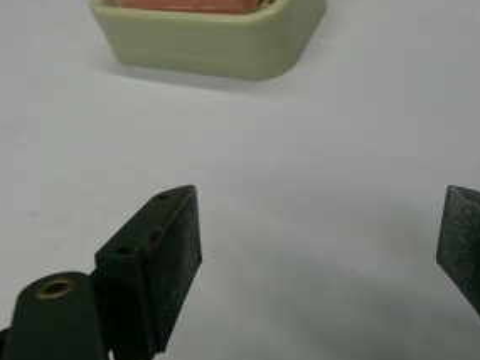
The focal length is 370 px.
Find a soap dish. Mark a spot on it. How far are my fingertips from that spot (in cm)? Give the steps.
Where the fingertips would meet: pixel (318, 217), depth ≈ 11.2 cm
Soap dish: pixel (233, 46), depth ≈ 18.3 cm
Ahead = object depth - fingertip depth = 18.3 - 11.2 = 7.1 cm
Right of the fingertips ≈ -3.7 cm
Down from the fingertips ≈ -8.2 cm
Total distance = sqrt(ahead^2 + right^2 + down^2) = sqrt(7.1^2 + (-3.7)^2 + (-8.2)^2) = 11.5 cm
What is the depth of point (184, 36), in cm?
18.9
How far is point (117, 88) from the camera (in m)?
0.211
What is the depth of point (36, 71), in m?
0.235
